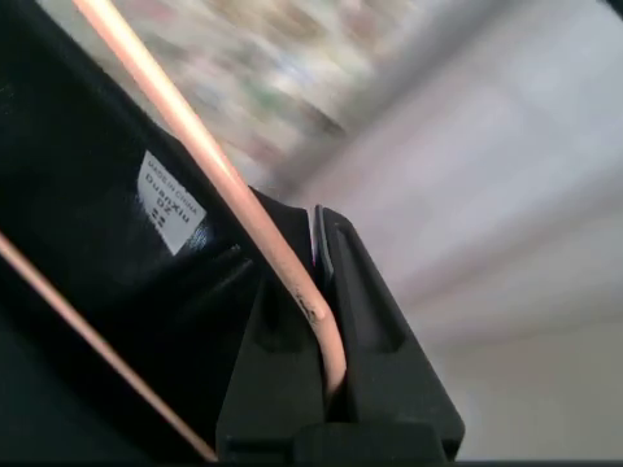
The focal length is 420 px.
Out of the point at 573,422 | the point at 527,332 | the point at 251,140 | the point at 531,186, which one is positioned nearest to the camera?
the point at 251,140

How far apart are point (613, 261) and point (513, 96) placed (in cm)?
54.1

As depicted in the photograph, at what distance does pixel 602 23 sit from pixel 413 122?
1.052 ft

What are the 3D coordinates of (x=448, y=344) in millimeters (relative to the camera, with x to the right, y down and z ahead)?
(472, 385, 1490)

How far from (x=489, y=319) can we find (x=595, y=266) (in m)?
0.367

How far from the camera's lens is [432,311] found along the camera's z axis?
1331 mm

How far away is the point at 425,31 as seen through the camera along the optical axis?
727 millimetres

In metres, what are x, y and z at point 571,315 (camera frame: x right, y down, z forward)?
(0.738, 0.235, 1.243)

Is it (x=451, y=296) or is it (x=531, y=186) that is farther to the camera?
(x=451, y=296)

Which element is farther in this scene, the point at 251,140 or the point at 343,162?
the point at 343,162

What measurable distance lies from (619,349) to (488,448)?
42.0 cm

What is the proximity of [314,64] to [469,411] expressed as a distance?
1145 millimetres

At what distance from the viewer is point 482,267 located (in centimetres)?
111.6

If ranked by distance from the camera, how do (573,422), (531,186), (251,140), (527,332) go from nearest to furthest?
(251,140) → (531,186) → (573,422) → (527,332)

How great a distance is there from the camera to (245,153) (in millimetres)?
696

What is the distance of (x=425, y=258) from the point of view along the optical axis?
1103 mm

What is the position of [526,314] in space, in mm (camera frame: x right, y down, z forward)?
(637, 241, 1293)

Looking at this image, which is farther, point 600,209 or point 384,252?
point 384,252

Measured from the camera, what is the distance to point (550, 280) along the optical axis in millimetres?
1130

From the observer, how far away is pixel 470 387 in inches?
52.33

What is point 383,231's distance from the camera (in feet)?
3.479

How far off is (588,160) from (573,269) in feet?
1.191

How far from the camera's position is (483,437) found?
3.952 feet
